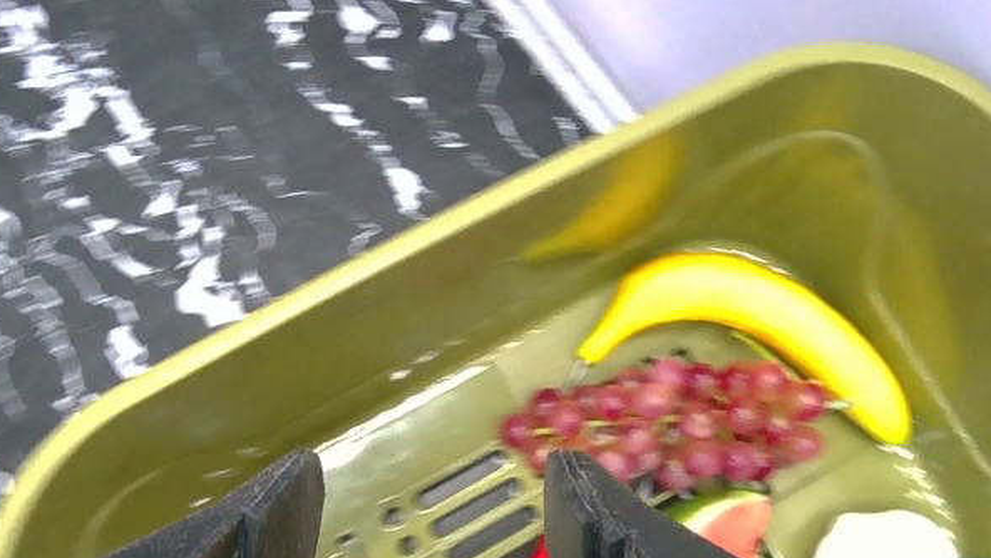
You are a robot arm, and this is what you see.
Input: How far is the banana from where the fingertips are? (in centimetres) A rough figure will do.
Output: 25 cm
